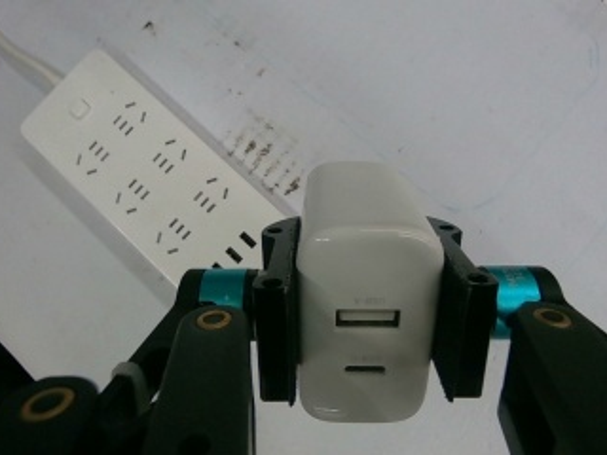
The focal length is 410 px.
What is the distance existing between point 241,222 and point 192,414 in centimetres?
23.5

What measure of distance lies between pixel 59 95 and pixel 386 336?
1.035 ft

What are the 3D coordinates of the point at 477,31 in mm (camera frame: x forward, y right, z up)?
(313, 134, 152)

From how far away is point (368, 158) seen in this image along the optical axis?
0.309 meters

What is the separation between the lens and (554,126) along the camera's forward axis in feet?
0.982

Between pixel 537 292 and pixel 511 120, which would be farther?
pixel 511 120

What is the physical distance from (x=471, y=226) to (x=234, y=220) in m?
0.170

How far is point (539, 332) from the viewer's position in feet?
0.215

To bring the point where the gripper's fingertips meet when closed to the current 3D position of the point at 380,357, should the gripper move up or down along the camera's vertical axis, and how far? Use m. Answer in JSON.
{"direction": "down", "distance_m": 0.022}

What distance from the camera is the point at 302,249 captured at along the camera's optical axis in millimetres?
84

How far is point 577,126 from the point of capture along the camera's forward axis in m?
0.298

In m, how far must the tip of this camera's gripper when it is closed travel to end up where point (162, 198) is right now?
0.211

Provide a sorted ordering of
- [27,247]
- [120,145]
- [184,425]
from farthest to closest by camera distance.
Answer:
[27,247] → [120,145] → [184,425]

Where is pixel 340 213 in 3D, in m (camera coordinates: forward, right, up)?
(0.087, 0.008, 0.003)

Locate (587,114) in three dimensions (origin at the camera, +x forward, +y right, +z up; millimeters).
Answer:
(298, 211, 84)

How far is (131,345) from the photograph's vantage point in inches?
12.18

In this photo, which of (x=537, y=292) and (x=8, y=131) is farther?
(x=8, y=131)

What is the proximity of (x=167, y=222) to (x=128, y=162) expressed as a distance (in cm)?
5.4

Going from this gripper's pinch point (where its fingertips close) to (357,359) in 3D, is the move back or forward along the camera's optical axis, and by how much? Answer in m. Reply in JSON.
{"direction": "back", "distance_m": 0.022}

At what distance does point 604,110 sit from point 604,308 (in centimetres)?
14.5

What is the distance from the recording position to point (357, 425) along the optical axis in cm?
28.9

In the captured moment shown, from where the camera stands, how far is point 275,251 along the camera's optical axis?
9.3 centimetres

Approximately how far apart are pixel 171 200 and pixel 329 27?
7.14 inches

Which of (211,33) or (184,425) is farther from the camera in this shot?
(211,33)

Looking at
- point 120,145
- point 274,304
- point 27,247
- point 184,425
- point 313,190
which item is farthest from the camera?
point 27,247

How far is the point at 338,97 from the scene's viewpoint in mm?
316

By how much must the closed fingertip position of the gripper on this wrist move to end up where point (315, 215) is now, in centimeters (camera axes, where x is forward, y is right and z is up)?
(-2.3, -0.9, 0.9)
